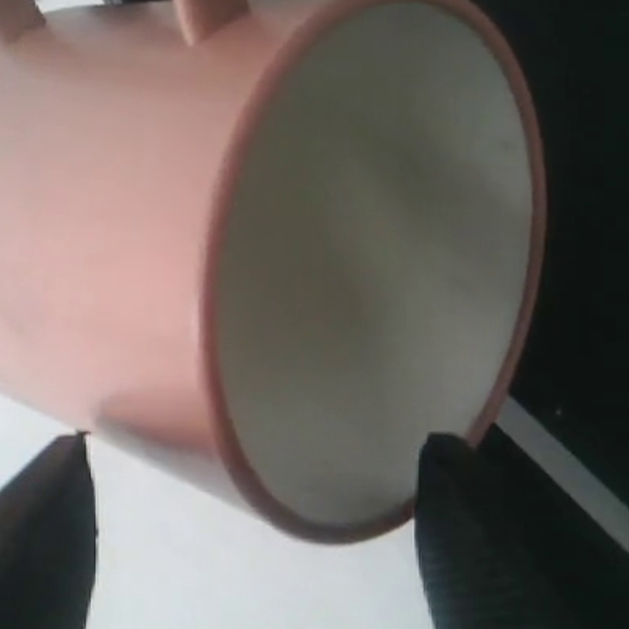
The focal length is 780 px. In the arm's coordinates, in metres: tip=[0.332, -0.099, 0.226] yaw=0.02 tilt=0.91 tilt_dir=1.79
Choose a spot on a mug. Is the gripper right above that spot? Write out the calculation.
Mug: at (139, 260)
Spot straight below the gripper: (254, 490)
Offset right in the image: about -0.007 m
Offset up in the image: about 0.021 m
Image right, in the arm's axes = (cos(yaw), sin(yaw)) = (cos(0.02), sin(0.02)) = (1.000, 0.020)
Image up, in the arm's axes = (-sin(yaw), cos(yaw)) = (-0.020, 1.000)
Move = offset right * image right + offset up * image up = -0.007 * (1.000, 0.020) + 0.021 * (-0.020, 1.000) = (-0.007, 0.021) m
Goal = tip + move = (0.332, -0.099) + (-0.007, 0.021) = (0.325, -0.078) m
Distance to move = sqrt((-0.007)^2 + 0.021^2) = 0.022 m
Lined up (within 0.02 m)? 0.022 >= 0.02, so no
